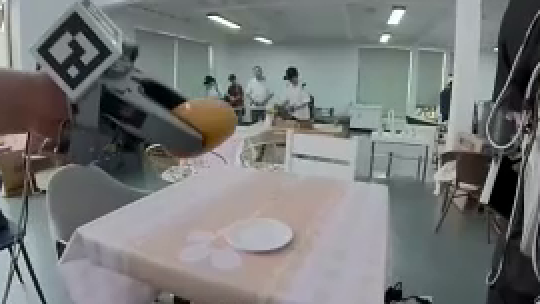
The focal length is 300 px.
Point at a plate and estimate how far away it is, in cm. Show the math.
Pixel: (259, 233)
Edges: (223, 236), (295, 236)
Size in the image = 295 − 223 = 72 px
Physical size ≈ 16.3 cm
Distance from the camera = focal length × physical size ÷ size in the image = 300 × 16.3 ÷ 72 = 67.9 cm
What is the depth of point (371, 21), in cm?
494.9
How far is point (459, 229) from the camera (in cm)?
227.7
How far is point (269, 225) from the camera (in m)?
0.729
